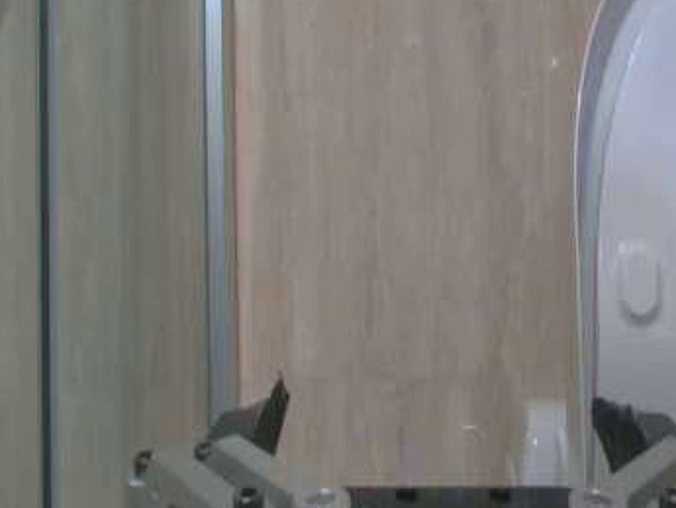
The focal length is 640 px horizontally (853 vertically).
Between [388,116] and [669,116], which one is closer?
[669,116]

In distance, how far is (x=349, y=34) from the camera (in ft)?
2.84

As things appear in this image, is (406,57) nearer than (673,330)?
No

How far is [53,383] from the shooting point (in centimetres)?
47.6

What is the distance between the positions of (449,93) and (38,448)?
583 mm

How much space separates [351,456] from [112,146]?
41.5 cm

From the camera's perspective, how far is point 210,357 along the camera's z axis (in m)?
0.80

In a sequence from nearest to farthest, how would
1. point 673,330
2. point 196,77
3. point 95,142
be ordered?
point 673,330 → point 95,142 → point 196,77

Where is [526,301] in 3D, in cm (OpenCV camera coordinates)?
(24.5, 4.7, 82.3)

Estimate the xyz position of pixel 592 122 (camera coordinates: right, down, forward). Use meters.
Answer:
(0.223, -0.087, 0.538)

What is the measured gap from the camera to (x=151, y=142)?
2.287 feet

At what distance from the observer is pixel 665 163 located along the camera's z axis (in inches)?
19.67

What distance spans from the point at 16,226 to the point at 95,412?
0.15 meters

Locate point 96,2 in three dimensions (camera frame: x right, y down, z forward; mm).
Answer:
(-209, -164, 577)

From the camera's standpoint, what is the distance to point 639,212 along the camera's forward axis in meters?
0.49

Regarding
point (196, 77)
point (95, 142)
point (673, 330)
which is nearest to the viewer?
point (673, 330)

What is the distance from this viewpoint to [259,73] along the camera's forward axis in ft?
2.86

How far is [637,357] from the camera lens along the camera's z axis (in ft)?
1.54

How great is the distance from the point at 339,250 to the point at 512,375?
257 millimetres

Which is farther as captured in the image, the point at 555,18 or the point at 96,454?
the point at 555,18

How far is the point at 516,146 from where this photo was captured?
834 mm

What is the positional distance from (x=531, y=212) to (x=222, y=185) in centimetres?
40.2

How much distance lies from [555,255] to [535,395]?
13.9 centimetres
